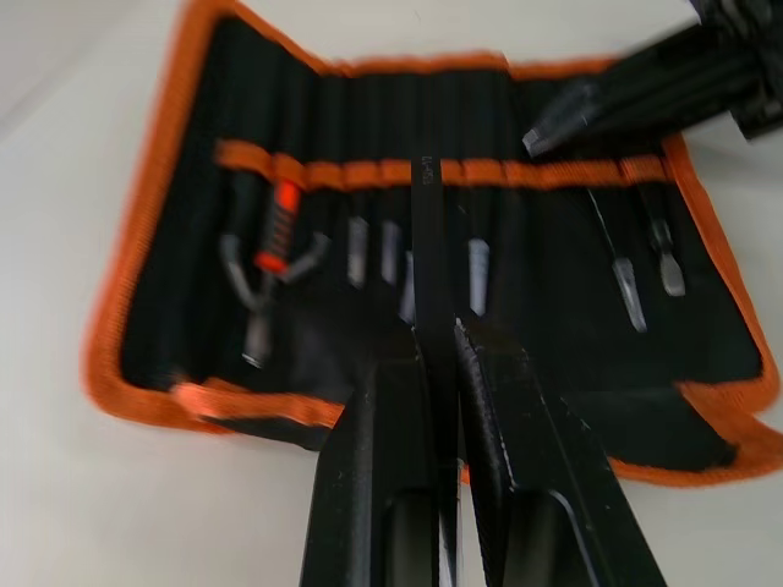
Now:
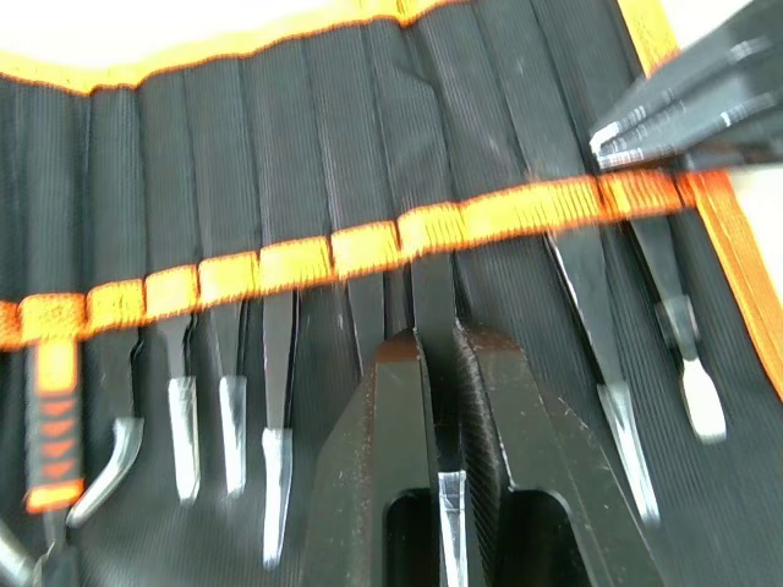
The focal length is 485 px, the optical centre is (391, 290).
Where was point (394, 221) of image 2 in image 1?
[502, 163]
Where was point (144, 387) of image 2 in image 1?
[333, 221]
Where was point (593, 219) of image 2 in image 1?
[611, 179]
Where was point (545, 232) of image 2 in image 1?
[584, 182]
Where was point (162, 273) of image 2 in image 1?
[357, 164]
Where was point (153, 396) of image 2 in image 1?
[338, 227]
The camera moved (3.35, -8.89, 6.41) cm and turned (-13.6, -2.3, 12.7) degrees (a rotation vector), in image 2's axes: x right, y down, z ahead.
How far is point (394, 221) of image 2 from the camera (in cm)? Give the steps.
Same point in image 1: (502, 163)
Lens distortion: small
Corrected for the turn = (502, 163) rotated by (13.6, 2.3, -12.7) degrees = (487, 1)
Disparity in y = 1 - 221 = -220 px
Pixels from centre = 1 - 290 = -289 px
Depth = (focal length * move down - pixels from centre * move ahead) / disparity = (485 * (-8.89) - (-289) * 6.41) / (-220) = (-4311.65 - (-1852.49)) / (-220) = -2459.16 / (-220) = 11.2 cm
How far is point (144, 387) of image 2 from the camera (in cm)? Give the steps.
Same point in image 1: (333, 221)
Lens distortion: small
Corrected for the turn = (333, 221) rotated by (13.6, 2.3, -12.7) degrees = (322, 112)
Disparity in y = 112 - 387 = -275 px
Pixels from centre = 112 - 290 = -178 px
Depth = (focal length * move down - pixels from centre * move ahead) / disparity = (485 * (-8.89) - (-178) * 6.41) / (-275) = (-4311.65 - (-1140.98)) / (-275) = -3170.67 / (-275) = 11.5 cm
